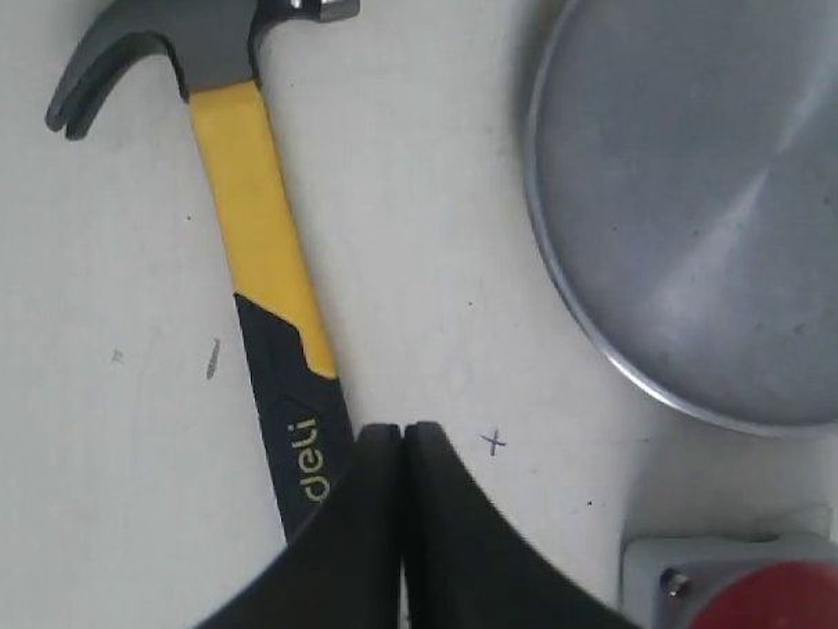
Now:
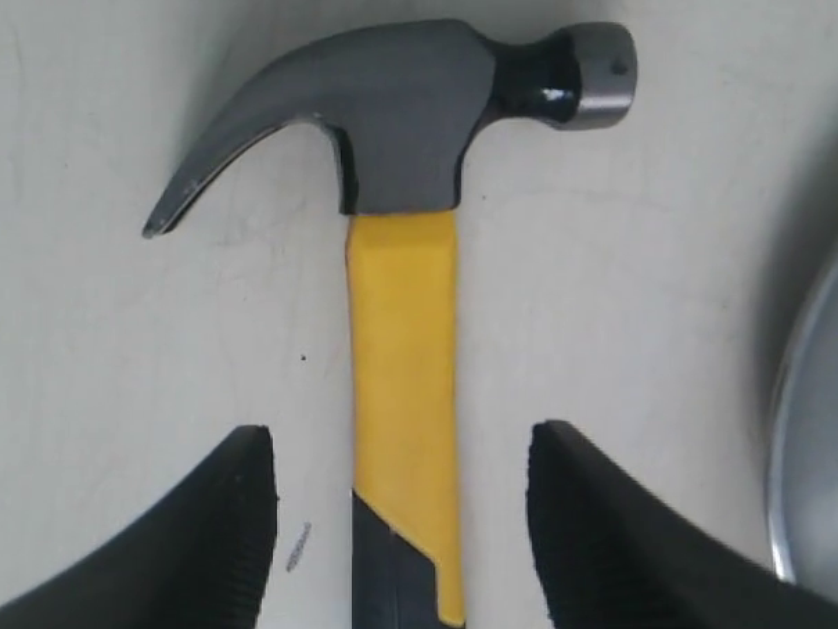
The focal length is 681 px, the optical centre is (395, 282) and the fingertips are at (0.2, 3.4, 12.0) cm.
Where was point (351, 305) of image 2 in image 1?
[201, 158]
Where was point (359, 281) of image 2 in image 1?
[202, 137]
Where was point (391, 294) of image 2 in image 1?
[224, 141]
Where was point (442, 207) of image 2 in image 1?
[246, 77]
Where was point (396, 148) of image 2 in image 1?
[203, 42]
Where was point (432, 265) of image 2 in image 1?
[248, 118]
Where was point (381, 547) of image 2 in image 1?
[255, 323]
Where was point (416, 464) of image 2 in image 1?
[268, 259]
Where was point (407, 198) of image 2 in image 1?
[220, 76]
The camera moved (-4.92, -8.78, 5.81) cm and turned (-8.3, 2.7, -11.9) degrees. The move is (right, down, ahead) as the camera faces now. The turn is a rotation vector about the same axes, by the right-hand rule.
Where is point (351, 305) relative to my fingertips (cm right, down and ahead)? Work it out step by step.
Same point in image 1: (201, 158)
Lens distortion: small
Corrected for the turn = (201, 158) rotated by (8.3, -2.7, 11.9) degrees = (199, 7)
Shift in y = 7 − 305 = -298 px
Pixels from centre = 7 − 282 = -275 px
Depth = (focal length × move down − pixels from centre × move ahead) / shift = (681 × (-8.78) − (-275) × 5.81) / (-298) = (-5979.18 − (-1597.75)) / (-298) = -4381.43 / (-298) = 14.7 cm
Right of the camera = (x − centre x) × depth / focal length = (351 − 395) × 14.7 / 681 = -0.9 cm
Down from the camera = (y − centre y) × depth / focal length = (305 − 282) × 14.7 / 681 = 0.5 cm
Offset = (right, down, depth) − fingertips = (-0.9, 0.5, 14.7) − (0.2, 3.4, 12.0) = (-1.1, -2.9, 2.7) cm
Would closing now pinch that exact spot? no
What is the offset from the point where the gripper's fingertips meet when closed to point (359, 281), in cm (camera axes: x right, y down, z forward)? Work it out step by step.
Same point in image 1: (202, 137)
Lens distortion: small
Corrected for the turn = (202, 137) rotated by (8.3, -2.7, 11.9) degrees = (204, -16)
Shift in y = -16 − 281 = -297 px
Pixels from centre = -16 − 282 = -298 px
Depth = (focal length × move down − pixels from centre × move ahead) / shift = (681 × (-8.78) − (-298) × 5.81) / (-297) = (-5979.18 − (-1731.38)) / (-297) = -4247.8 / (-297) = 14.3 cm
Right of the camera = (x − centre x) × depth / focal length = (359 − 395) × 14.3 / 681 = -0.8 cm
Down from the camera = (y − centre y) × depth / focal length = (281 − 282) × 14.3 / 681 = 0.0 cm
Offset = (right, down, depth) − fingertips = (-0.8, 0.0, 14.3) − (0.2, 3.4, 12.0) = (-1.0, -3.4, 2.3) cm
Would closing now pinch that exact spot? no
